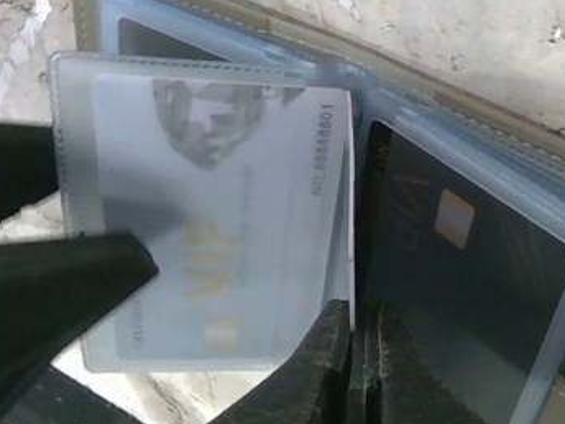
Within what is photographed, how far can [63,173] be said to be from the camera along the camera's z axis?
6.45 inches

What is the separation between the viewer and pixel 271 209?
0.167 meters

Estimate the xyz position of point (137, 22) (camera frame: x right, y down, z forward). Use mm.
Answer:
(-34, -46, 180)

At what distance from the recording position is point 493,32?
135mm

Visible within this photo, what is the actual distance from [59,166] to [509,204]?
96mm

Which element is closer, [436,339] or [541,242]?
[541,242]

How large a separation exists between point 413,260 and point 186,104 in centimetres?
5.9

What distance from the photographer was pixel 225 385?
0.254 meters

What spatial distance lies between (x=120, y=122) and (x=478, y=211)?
7.6 centimetres

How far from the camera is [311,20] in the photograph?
0.534ft

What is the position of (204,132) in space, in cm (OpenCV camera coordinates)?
(-1.6, -1.7, 15.7)

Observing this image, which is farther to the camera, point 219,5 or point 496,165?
point 219,5

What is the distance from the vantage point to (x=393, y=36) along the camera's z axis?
15.0 cm

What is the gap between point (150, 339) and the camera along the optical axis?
191 mm

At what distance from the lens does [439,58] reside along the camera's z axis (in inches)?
5.72

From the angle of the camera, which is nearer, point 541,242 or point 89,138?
point 541,242

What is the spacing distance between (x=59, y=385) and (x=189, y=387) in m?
0.100

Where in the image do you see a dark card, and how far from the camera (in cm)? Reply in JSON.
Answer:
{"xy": [465, 271], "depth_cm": 14.4}
